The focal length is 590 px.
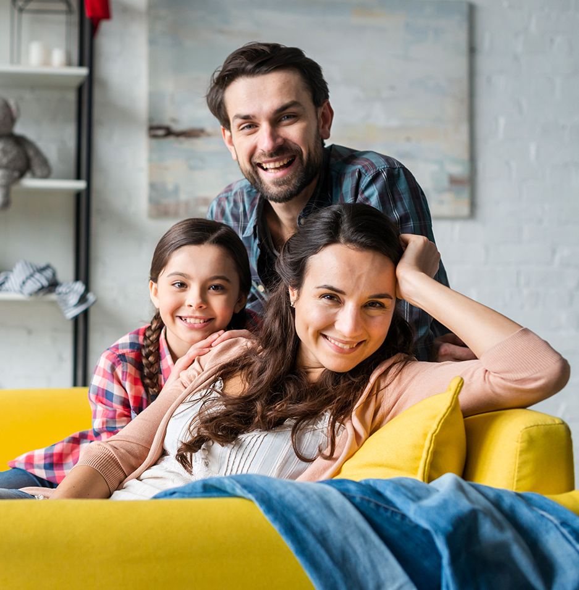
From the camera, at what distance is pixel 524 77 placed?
299 centimetres

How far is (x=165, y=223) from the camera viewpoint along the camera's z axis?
9.19ft

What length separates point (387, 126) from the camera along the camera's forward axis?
289 cm

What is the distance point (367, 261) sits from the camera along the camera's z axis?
1162mm

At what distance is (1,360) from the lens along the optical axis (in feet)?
8.91

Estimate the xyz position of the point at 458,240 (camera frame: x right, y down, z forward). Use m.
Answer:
(0.85, -0.27, 2.95)

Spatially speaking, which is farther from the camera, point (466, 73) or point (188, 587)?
point (466, 73)

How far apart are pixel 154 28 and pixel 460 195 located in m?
1.68

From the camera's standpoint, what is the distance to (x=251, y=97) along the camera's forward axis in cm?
168

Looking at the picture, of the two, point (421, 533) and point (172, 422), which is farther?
point (172, 422)

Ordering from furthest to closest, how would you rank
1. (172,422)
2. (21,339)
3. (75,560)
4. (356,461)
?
(21,339) → (172,422) → (356,461) → (75,560)

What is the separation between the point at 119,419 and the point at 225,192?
0.91 metres

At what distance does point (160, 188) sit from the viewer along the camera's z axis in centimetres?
277

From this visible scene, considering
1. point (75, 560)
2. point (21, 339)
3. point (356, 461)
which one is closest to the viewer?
point (75, 560)

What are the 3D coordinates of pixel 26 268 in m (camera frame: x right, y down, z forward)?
(-1.11, -0.11, 2.48)

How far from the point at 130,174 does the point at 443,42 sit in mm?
1667

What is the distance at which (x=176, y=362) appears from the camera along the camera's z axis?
1.50 meters

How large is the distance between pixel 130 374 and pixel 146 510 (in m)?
0.85

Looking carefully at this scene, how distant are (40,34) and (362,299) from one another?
7.79 feet

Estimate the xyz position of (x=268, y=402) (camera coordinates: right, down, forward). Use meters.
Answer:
(-0.04, 0.22, 1.22)

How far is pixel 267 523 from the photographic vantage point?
0.70m

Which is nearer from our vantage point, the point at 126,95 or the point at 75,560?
the point at 75,560

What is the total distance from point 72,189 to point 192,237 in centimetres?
125
